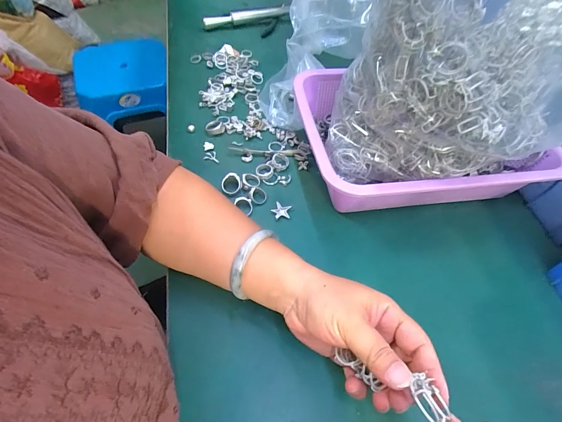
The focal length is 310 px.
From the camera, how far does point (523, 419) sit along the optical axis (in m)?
0.28

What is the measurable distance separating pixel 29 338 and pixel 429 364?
24.0cm

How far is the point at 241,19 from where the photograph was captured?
2.038 feet

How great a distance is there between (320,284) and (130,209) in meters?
0.17

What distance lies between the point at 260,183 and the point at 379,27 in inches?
8.39

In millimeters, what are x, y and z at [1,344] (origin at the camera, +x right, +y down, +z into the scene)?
(-131, 63, 146)

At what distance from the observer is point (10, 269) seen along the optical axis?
0.15m

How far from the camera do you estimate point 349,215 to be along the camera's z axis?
386mm

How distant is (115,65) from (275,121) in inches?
31.99

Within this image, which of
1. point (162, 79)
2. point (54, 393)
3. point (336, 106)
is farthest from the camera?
point (162, 79)

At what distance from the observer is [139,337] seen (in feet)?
0.69

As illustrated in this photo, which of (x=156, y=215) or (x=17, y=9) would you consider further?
(x=17, y=9)

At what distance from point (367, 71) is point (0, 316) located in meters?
0.34

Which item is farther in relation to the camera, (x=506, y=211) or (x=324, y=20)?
(x=324, y=20)

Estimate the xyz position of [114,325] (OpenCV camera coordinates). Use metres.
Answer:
(-0.104, 0.072, 0.195)

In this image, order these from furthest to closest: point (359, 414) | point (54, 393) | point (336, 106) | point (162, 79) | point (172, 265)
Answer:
point (162, 79)
point (336, 106)
point (172, 265)
point (359, 414)
point (54, 393)

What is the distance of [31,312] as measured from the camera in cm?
15.8

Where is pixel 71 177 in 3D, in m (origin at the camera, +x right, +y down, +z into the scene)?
(-0.143, -0.023, 0.211)

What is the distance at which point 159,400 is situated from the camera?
8.35 inches

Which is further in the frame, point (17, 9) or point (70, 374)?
point (17, 9)

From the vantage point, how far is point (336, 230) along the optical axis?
1.229 feet

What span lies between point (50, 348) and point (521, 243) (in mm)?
473

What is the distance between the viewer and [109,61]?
101.8 cm
